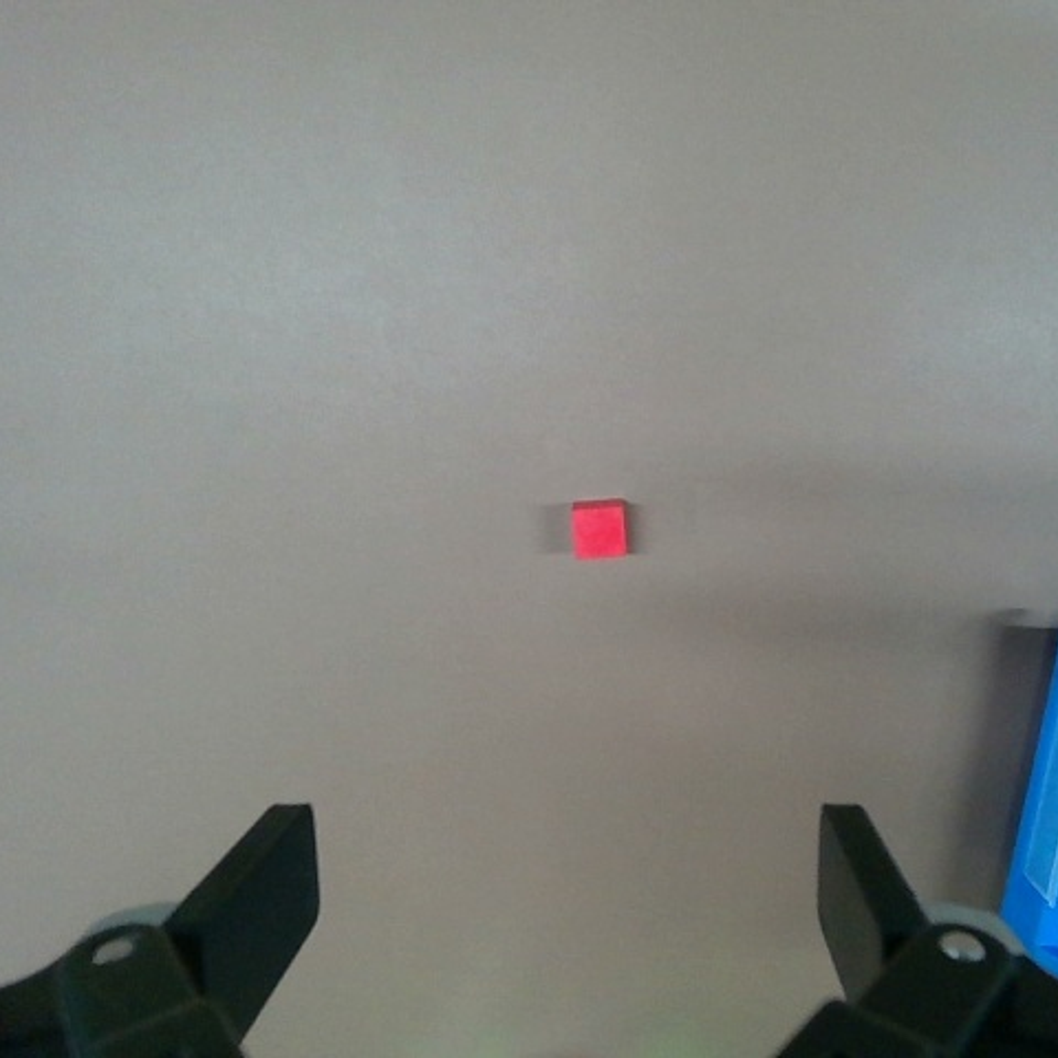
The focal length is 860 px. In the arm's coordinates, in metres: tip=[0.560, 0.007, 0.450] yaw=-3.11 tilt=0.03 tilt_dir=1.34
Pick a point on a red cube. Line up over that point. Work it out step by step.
Red cube: pixel (600, 519)
Going straight down, the gripper lands at: (613, 560)
Error right in the image ≈ -0.008 m
Error up in the image ≈ 0.028 m
Image right, in the arm's axes = (cos(yaw), sin(yaw)) = (cos(-3.11), sin(-3.11)) = (-1.000, -0.032)
Image up, in the arm's axes = (-sin(yaw), cos(yaw)) = (0.032, -1.000)
Move = error right * image right + error up * image up = -0.008 * (-1.000, -0.032) + 0.028 * (0.032, -1.000) = (0.009, -0.028) m
Goal = tip + move = (0.560, 0.007) + (0.009, -0.028) = (0.569, -0.021) m
Distance to move = sqrt(0.009^2 + (-0.028)^2) = 0.029 m
Already lined up (within 0.02 m)? 0.029 >= 0.02, so no
